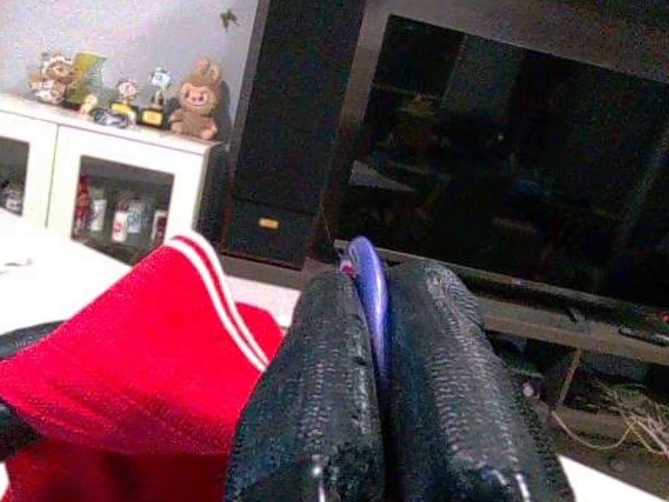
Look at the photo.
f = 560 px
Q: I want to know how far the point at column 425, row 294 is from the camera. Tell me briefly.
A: Close to 3.2 inches.
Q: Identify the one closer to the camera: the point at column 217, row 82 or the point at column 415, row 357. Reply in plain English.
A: The point at column 415, row 357, by the look of it.
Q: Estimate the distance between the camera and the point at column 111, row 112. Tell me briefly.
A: The point at column 111, row 112 sits about 54.0 inches away.
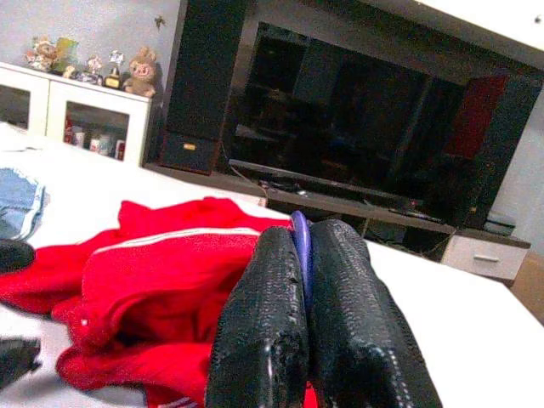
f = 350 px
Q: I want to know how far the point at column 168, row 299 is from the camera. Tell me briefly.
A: Close to 8.5 inches.
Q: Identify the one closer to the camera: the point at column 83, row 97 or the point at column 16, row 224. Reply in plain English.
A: The point at column 16, row 224, by the look of it.
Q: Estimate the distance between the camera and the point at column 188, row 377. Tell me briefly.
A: The point at column 188, row 377 sits about 7.8 inches away.
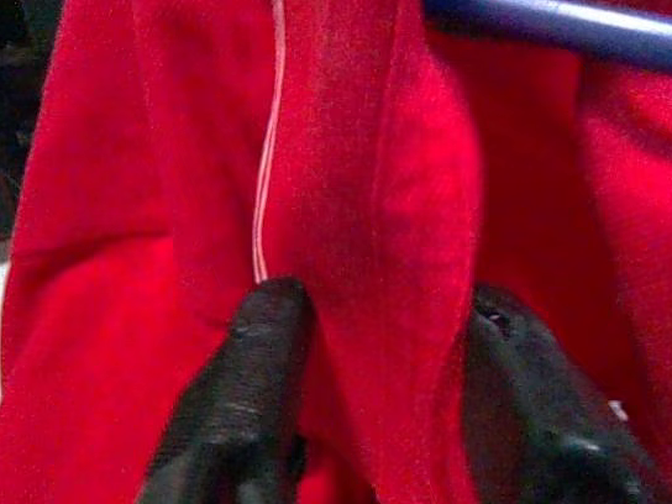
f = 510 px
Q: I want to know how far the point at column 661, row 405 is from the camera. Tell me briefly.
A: Close to 3.2 inches.
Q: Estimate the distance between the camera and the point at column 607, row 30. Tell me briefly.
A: The point at column 607, row 30 sits about 2.6 inches away.
